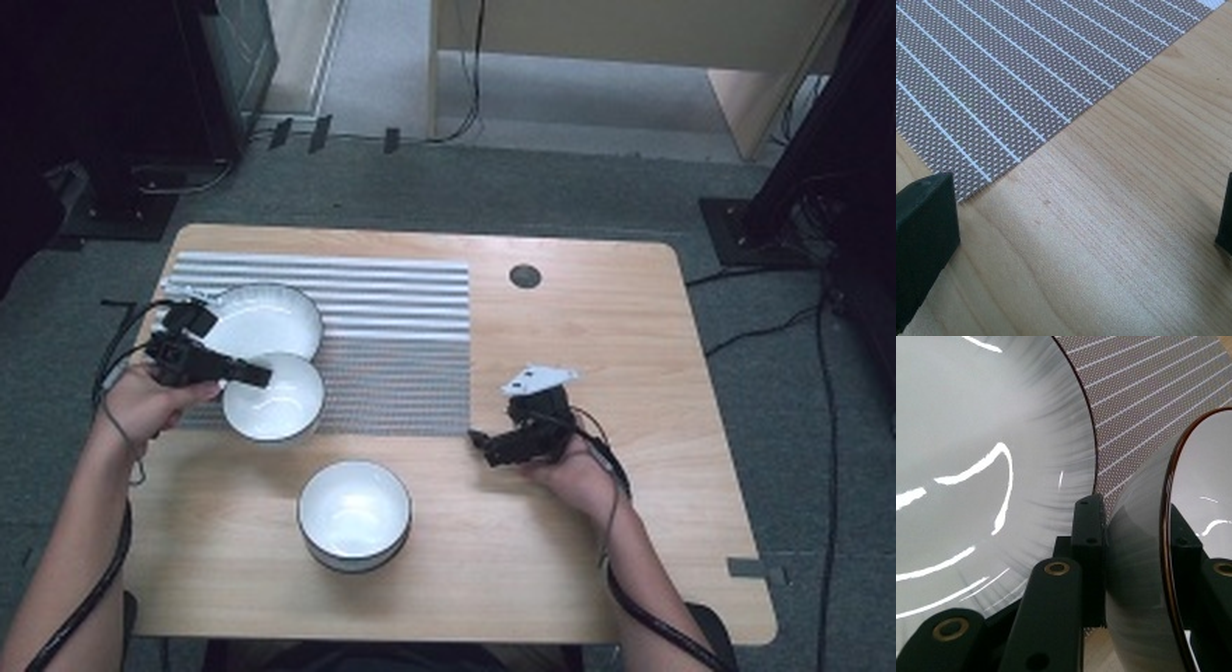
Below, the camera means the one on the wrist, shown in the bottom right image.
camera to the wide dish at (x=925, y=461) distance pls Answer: 145 mm
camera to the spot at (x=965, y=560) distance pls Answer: 137 mm
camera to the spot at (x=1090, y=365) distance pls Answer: 203 mm
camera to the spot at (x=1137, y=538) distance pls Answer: 83 mm
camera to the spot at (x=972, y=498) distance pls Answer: 147 mm
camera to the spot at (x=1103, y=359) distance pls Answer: 210 mm
